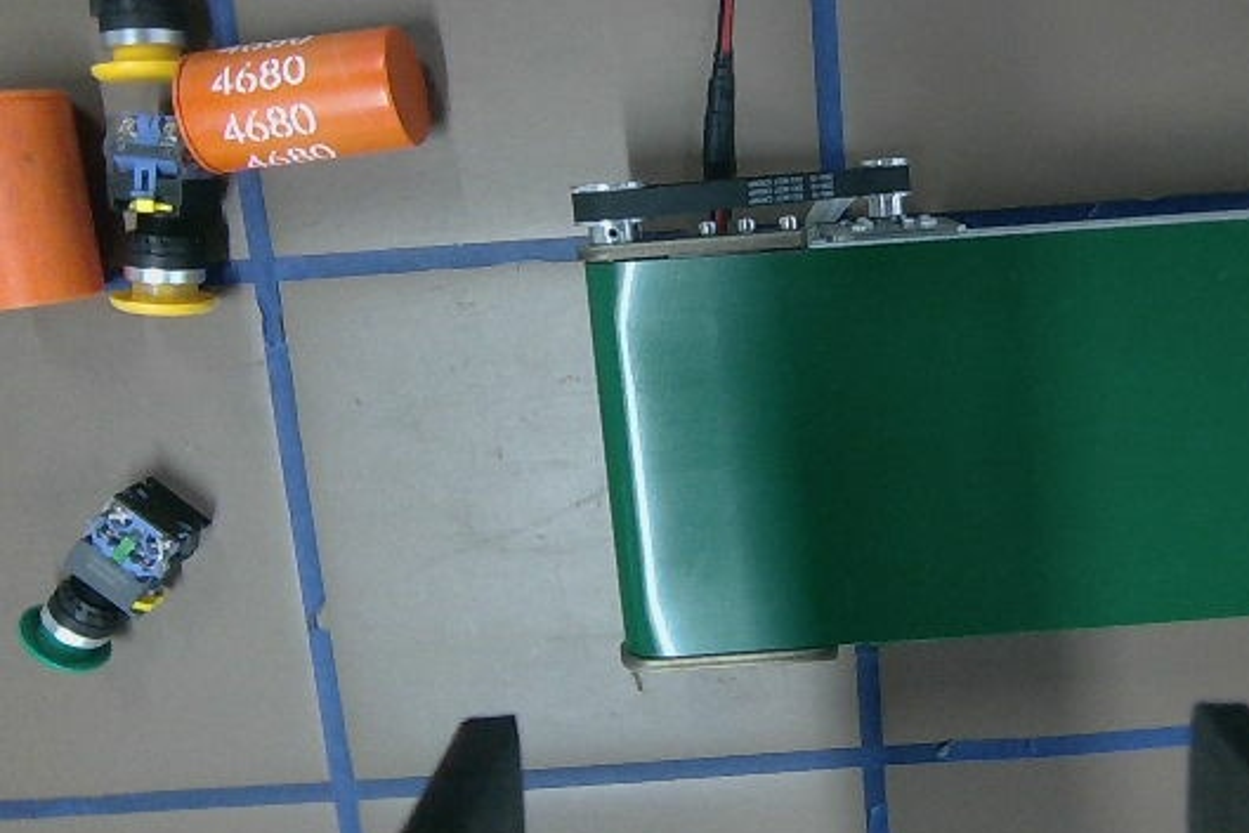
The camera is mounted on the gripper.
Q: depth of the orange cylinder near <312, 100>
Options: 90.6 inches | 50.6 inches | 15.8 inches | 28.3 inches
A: 15.8 inches
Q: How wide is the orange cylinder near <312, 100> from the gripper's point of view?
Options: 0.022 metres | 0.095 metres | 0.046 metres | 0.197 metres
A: 0.046 metres
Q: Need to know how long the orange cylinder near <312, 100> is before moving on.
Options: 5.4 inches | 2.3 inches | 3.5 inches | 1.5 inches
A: 3.5 inches
